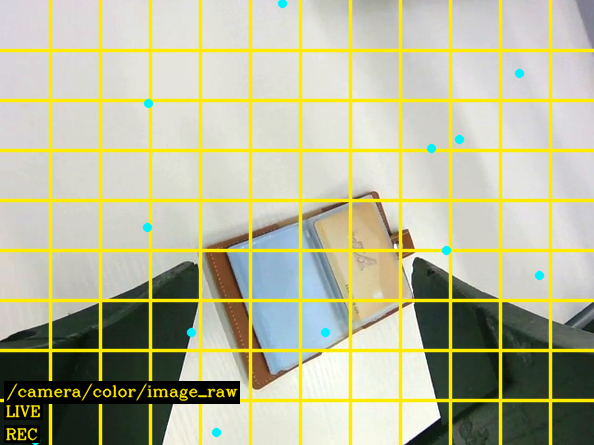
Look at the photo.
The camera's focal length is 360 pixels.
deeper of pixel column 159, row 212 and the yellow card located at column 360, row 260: the yellow card located at column 360, row 260
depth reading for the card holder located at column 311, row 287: 27.2 cm
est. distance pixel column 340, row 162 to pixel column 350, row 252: 7.9 cm
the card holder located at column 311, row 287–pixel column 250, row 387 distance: 8.1 cm
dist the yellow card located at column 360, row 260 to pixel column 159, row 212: 15.5 cm
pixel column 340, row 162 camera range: 31.2 cm
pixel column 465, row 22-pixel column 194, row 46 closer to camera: pixel column 194, row 46
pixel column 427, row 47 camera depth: 38.3 cm
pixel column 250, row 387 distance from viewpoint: 25.1 cm
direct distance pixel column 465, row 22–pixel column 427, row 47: 8.1 cm
